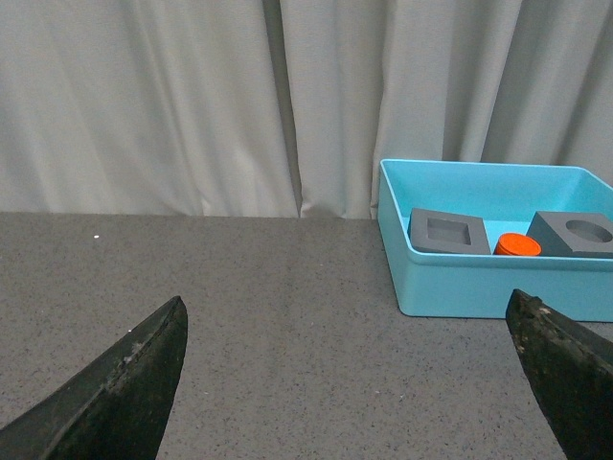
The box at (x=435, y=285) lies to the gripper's right.
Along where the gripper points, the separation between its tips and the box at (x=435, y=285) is 26.1 cm.
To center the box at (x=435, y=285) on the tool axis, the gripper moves 13.4 cm to the right and 19.3 cm down.
